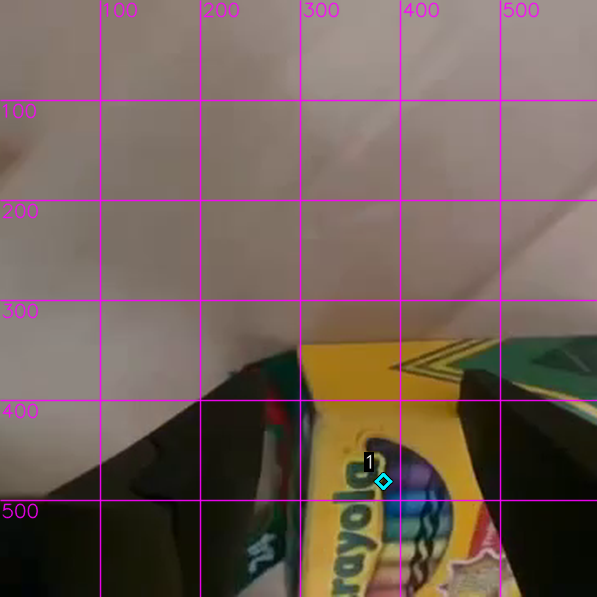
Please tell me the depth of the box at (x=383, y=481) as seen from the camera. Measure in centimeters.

11.0 cm

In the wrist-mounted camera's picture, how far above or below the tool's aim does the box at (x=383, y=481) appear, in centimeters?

1.7 cm down

